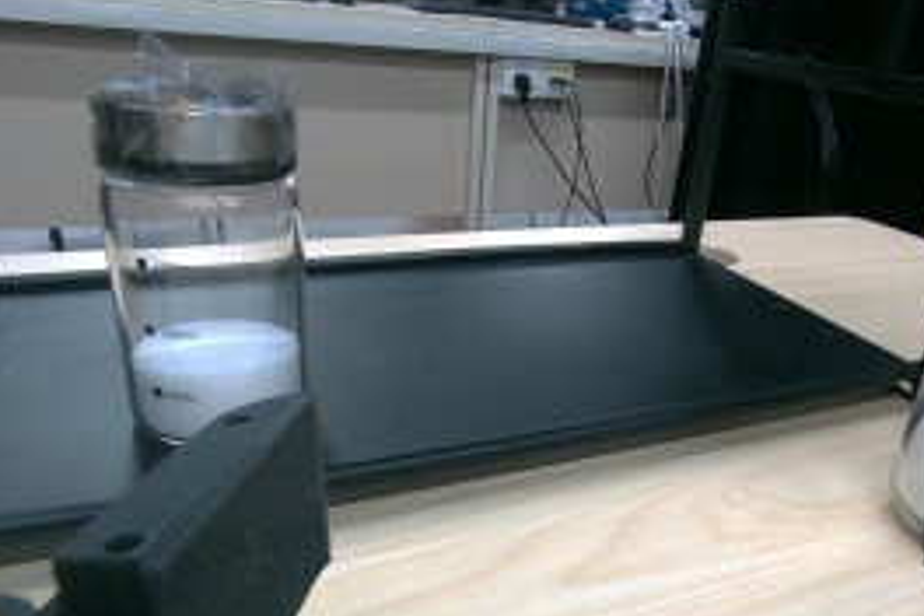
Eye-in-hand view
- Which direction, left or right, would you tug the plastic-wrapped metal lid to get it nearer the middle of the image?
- right
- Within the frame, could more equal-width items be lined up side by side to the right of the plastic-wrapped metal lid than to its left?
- yes
